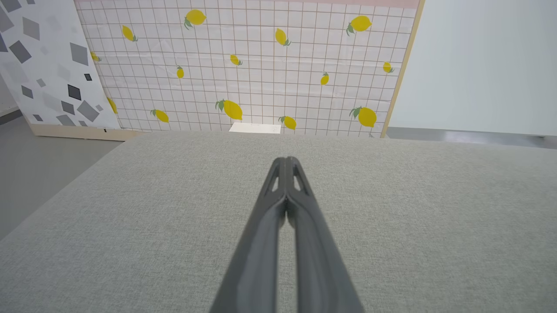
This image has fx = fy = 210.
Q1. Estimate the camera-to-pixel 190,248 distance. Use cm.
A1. ~22 centimetres

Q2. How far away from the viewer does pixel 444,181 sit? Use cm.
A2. ~31 centimetres

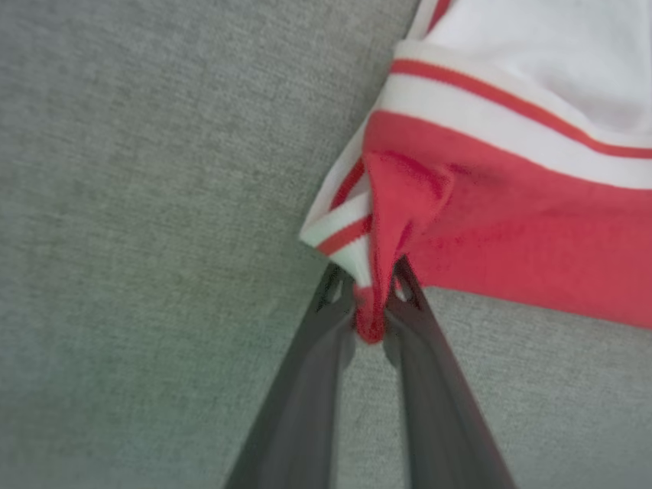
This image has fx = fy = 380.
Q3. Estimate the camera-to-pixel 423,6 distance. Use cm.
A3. ~9 centimetres

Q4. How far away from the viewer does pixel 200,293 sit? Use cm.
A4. ~10 centimetres

